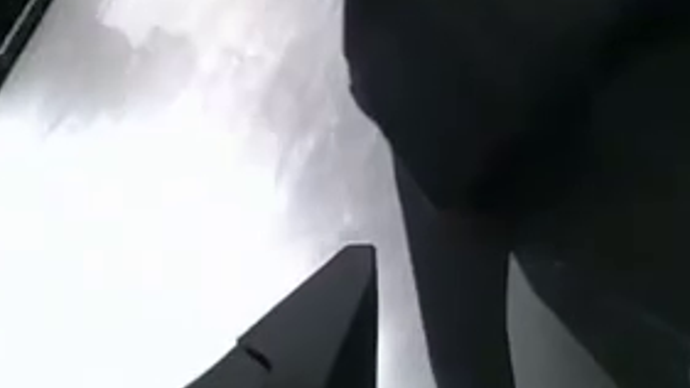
(1) Report the depth value at the spot at 423,60. Answer in m. No need to be exact.
Solution: Around 0.19 m.
(2) how far apart the spot at 627,131 and the spot at 234,376
Answer in m. No need to be exact.
Solution: Looks like 0.14 m.
(3) How far is the spot at 337,143 away from the spot at 600,89 (m)? No need to be exact.
Solution: It's about 0.07 m.
(4) Guess how far the spot at 337,143 is from the lens. Answer in m. No need to be exact.
Solution: It's roughly 0.21 m from the lens.
(5) How far off is the spot at 234,376 from whoever took this picture (m)? No need to be exact.
Solution: About 0.07 m from the camera.
